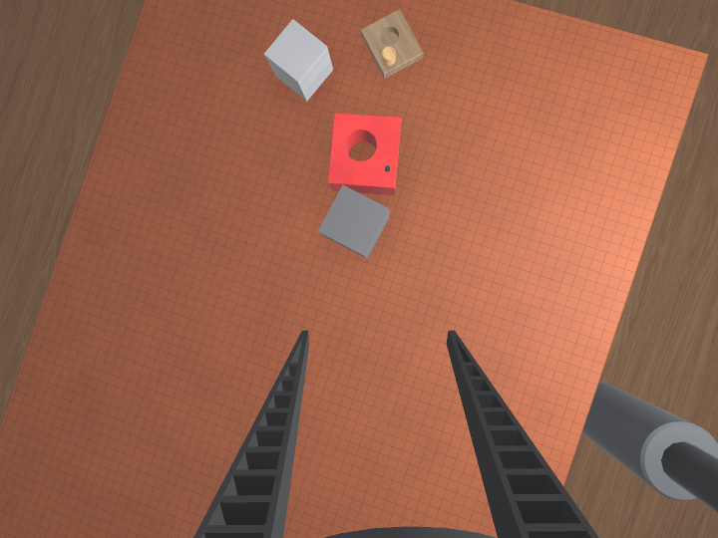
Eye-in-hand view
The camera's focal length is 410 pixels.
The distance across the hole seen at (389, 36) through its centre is 2.4 cm.
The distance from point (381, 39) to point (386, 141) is 15.2 cm.
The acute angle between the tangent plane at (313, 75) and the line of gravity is 0°.
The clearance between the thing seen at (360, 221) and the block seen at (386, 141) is 0.5 cm.
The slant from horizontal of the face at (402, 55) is 0°.
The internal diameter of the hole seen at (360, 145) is 3.8 cm.
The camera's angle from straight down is 4°.
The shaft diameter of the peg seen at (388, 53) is 1.7 cm.
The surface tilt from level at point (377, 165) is 0°.
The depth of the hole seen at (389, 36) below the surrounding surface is 1.1 cm.
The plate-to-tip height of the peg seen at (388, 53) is 1.4 cm.
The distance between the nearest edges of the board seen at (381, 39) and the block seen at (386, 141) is 6.5 cm.
